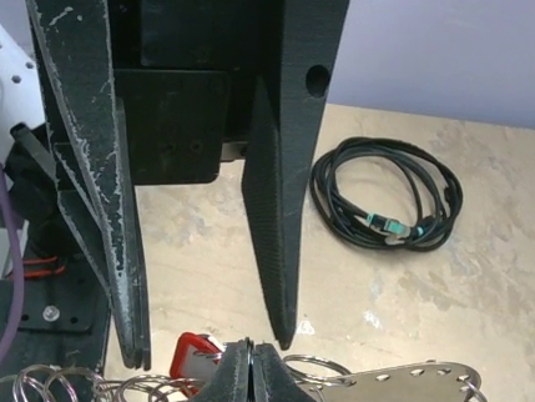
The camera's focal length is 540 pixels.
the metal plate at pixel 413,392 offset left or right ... Right: 0.05 meters.
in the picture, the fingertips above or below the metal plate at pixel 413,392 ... Above.
